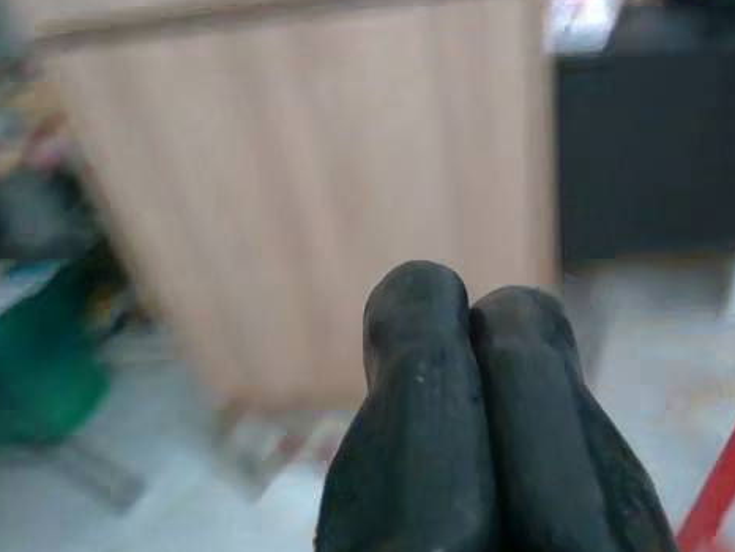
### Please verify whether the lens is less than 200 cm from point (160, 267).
Yes.

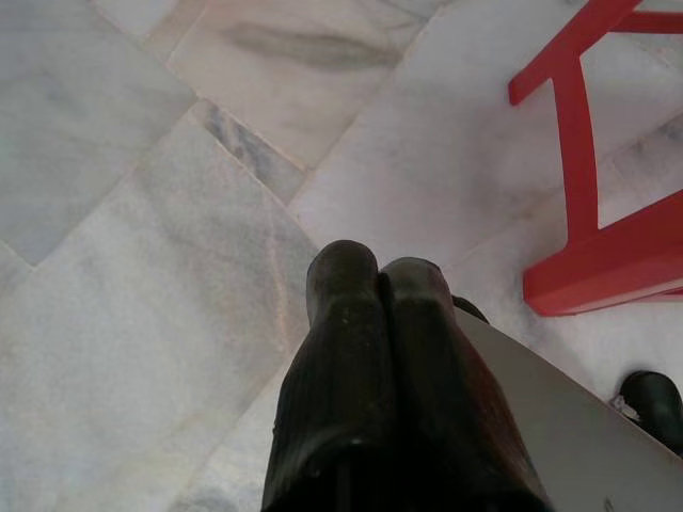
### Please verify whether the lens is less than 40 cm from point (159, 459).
No.

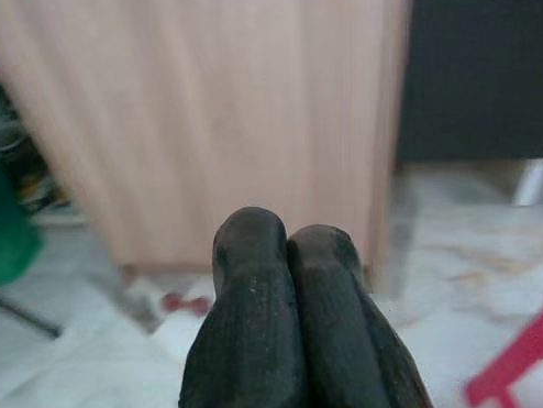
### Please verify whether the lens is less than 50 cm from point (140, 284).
No.

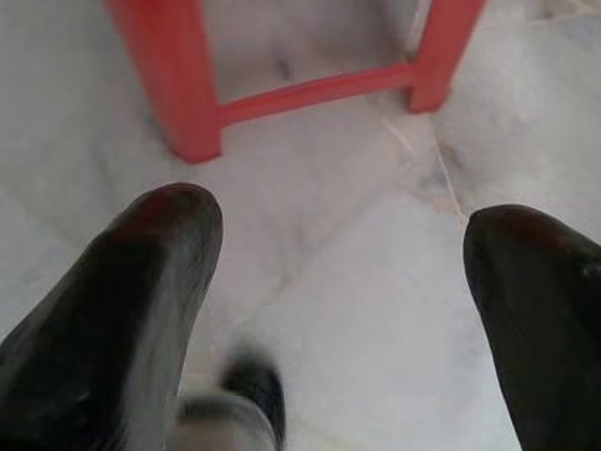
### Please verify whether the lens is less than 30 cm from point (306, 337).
No.

